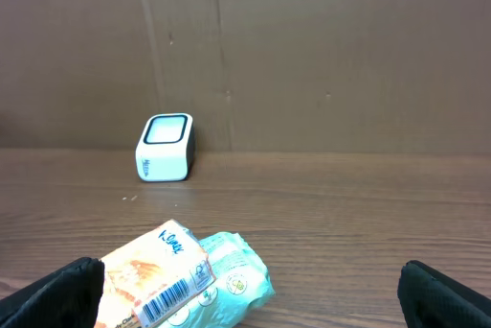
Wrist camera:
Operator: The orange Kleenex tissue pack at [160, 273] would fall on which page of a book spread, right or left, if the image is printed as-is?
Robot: left
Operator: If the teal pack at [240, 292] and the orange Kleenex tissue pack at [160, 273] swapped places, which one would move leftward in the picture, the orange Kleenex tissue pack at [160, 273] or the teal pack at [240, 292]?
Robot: the teal pack
